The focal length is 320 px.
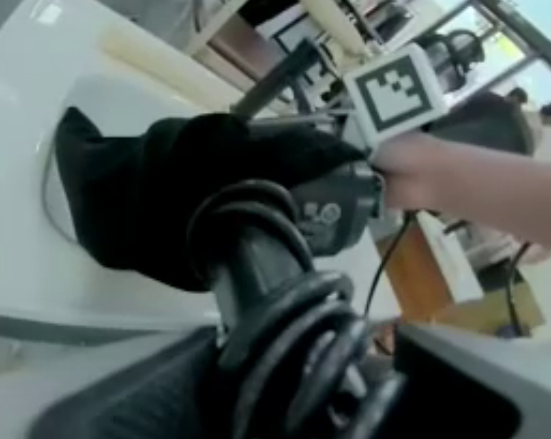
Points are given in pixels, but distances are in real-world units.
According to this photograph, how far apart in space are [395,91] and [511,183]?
12.2cm

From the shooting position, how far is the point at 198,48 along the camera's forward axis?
70.4cm

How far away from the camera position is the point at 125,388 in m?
0.078

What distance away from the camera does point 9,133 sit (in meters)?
0.230

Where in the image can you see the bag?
[136,189]

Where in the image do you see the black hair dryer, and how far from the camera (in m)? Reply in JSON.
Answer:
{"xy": [331, 215], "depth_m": 0.174}

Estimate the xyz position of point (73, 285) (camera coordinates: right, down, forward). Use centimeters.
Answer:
(-15.3, 5.4, 22.9)

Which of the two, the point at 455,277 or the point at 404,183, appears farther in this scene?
the point at 455,277

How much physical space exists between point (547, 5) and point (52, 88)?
5.913 metres

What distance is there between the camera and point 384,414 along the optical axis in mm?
80

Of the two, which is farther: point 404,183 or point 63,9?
point 63,9

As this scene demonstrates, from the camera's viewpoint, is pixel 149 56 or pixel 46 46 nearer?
pixel 46 46

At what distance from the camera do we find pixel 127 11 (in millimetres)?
1254

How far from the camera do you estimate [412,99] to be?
227 mm

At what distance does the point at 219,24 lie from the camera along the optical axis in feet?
2.190

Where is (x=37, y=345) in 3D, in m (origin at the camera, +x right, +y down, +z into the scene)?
(-0.181, 0.101, 0.216)

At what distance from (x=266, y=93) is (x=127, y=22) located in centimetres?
23.6

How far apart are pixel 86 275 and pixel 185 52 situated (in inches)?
25.72

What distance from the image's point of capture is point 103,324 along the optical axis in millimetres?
242
